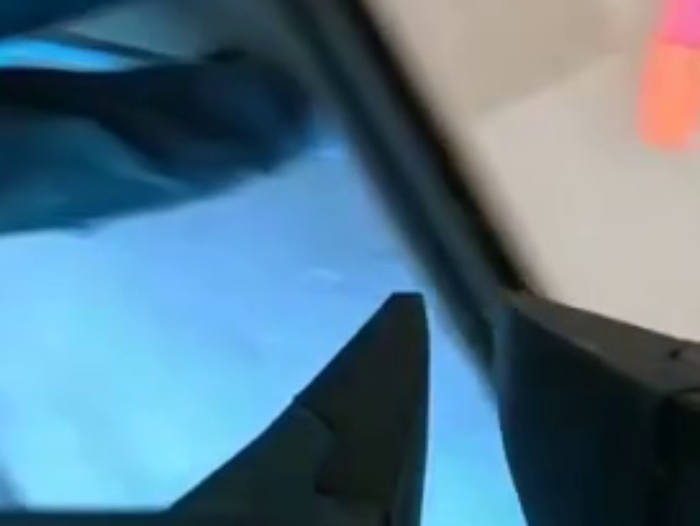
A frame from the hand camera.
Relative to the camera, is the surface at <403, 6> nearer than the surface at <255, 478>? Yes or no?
no
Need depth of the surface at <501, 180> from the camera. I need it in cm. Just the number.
21.7
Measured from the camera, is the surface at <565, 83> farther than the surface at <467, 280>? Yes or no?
no
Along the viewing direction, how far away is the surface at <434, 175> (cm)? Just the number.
22.3
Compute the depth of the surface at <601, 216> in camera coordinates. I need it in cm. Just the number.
20.8
